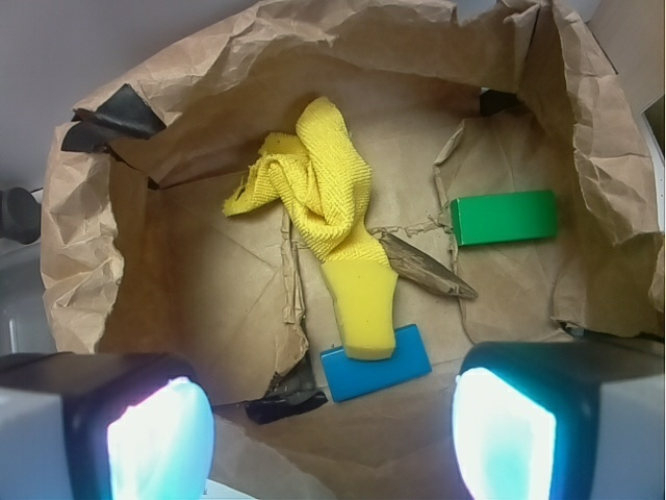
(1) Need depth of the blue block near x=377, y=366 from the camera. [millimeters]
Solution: 197 millimeters
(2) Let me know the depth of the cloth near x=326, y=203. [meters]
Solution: 0.192 meters
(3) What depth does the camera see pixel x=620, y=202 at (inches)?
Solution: 4.9 inches
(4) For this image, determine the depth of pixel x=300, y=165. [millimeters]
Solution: 204 millimeters
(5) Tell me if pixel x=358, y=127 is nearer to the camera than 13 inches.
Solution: Yep
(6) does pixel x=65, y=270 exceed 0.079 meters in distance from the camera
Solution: Yep
